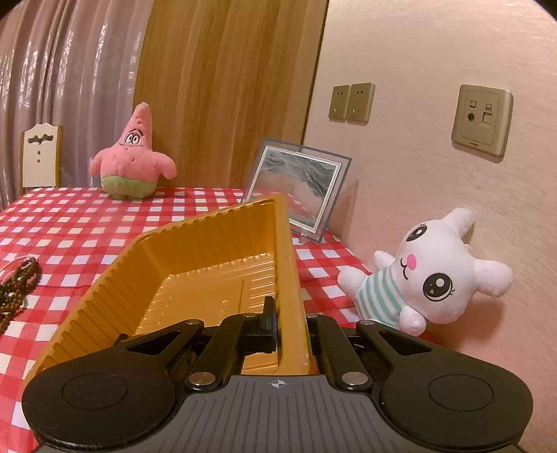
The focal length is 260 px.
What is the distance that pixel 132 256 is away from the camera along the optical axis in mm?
259

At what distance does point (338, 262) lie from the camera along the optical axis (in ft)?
1.48

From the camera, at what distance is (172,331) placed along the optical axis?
79mm

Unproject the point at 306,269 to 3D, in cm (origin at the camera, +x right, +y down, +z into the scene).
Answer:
(4.5, 4.6, 41.5)

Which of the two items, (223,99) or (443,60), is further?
(223,99)

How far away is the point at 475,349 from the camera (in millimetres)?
229

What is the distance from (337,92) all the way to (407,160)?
29.9 centimetres

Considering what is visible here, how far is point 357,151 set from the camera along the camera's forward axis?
1.617ft

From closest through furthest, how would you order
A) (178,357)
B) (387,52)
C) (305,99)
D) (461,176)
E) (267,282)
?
(178,357) → (267,282) → (461,176) → (387,52) → (305,99)

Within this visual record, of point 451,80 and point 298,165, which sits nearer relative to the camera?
point 451,80

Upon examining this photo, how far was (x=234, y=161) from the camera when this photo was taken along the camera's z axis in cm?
71.6

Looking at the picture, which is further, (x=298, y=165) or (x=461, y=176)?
(x=298, y=165)

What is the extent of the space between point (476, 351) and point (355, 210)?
35.0 centimetres

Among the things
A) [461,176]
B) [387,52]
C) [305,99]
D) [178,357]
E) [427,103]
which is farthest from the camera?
[305,99]

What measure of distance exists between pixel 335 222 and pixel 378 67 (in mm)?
349

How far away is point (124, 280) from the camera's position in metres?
0.23

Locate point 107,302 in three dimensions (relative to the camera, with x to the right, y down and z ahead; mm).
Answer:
(-160, 57, 199)

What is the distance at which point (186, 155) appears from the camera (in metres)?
0.67

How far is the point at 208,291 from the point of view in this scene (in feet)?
0.84

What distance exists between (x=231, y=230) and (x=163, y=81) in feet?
1.77

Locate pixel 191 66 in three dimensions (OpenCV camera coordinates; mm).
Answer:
(-231, -466, 551)

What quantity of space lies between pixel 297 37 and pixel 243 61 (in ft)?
0.59

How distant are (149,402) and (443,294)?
0.24 meters
